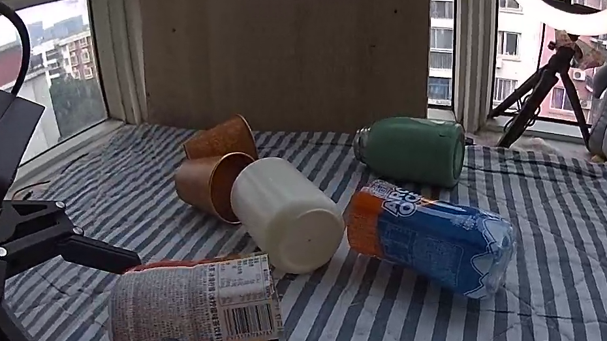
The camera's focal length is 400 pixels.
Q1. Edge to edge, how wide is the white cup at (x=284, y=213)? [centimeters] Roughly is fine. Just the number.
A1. 7

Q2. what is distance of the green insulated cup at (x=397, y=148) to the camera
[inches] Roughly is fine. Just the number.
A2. 18

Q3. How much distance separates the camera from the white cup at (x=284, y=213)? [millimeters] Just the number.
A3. 304

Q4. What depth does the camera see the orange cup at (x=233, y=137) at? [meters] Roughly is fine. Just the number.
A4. 0.49

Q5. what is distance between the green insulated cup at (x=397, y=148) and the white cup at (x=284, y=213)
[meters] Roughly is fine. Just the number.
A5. 0.20

